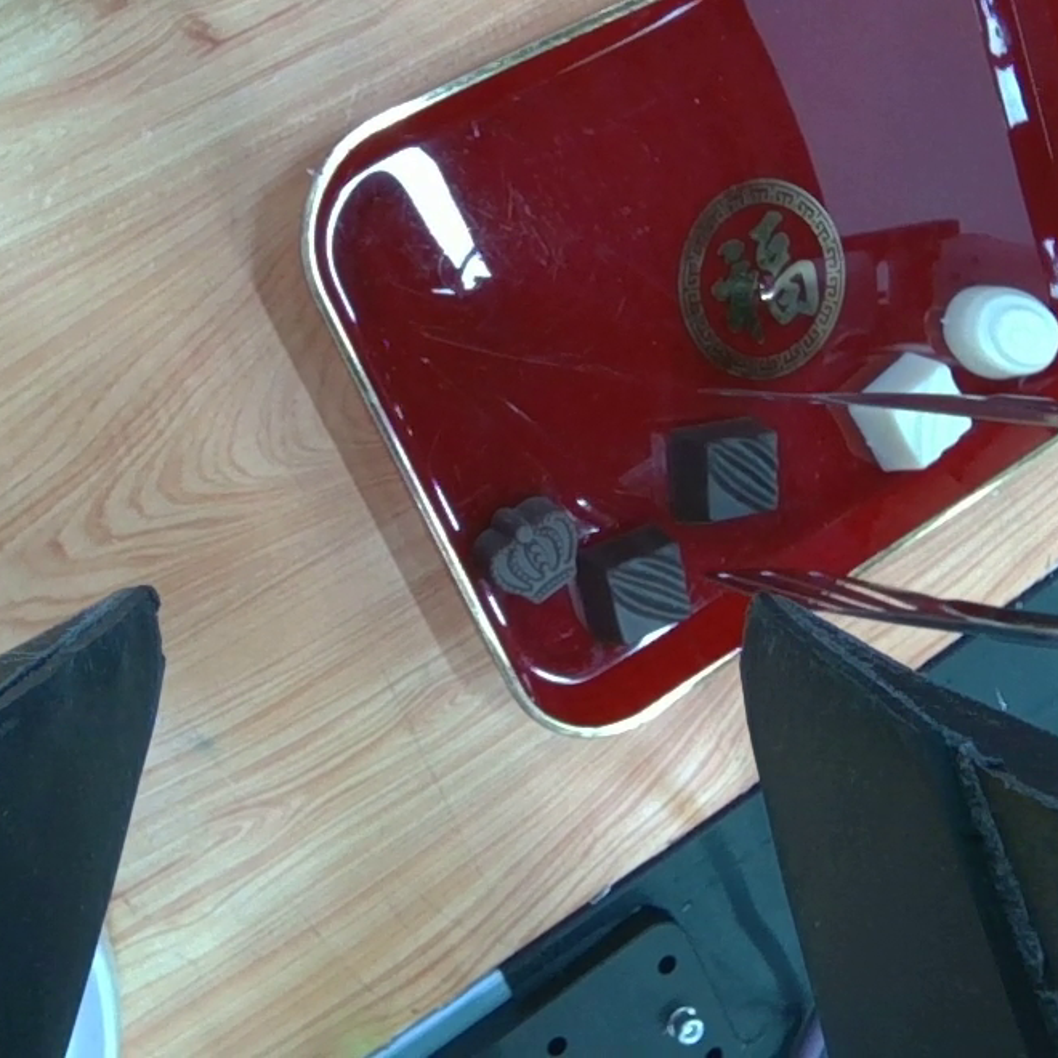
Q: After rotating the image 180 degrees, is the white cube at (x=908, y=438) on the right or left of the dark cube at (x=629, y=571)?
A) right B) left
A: B
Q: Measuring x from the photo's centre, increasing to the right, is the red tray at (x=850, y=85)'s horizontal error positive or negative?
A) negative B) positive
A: B
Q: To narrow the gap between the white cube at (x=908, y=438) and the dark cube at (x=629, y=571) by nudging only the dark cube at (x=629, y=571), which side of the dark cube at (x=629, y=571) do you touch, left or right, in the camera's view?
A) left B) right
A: A
